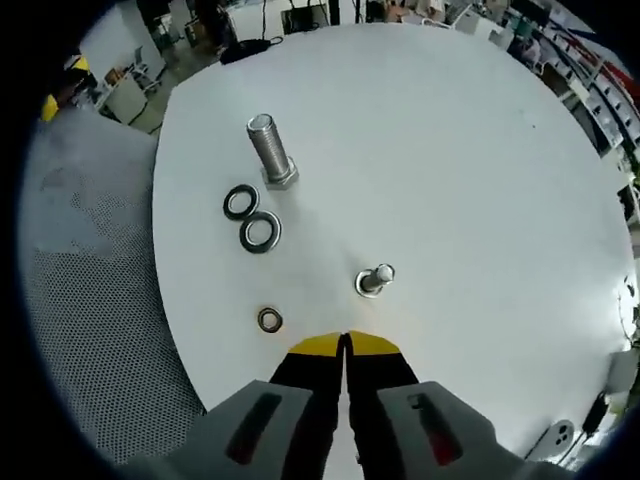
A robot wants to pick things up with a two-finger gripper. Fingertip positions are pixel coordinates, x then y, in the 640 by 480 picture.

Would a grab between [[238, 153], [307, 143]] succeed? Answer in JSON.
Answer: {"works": true}

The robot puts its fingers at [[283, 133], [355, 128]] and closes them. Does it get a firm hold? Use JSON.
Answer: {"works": false, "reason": "finger_hits_object"}

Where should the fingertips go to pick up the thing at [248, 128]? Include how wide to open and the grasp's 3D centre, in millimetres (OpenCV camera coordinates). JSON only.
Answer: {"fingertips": [[247, 162], [295, 145]], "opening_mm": 39, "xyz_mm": [-49, -64, 143]}

